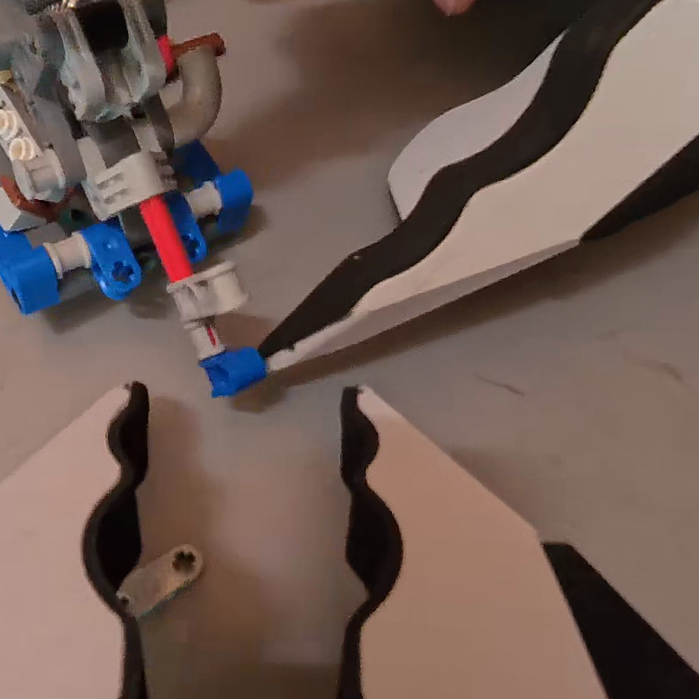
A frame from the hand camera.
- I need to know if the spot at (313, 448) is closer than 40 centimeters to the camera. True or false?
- True
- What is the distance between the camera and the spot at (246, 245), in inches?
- 7.2 inches
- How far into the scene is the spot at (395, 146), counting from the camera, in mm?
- 202 millimeters
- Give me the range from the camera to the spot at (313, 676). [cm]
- 14.5 centimeters
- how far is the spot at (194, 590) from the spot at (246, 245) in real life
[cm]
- 8.5 centimeters
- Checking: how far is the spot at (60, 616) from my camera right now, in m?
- 0.075 meters
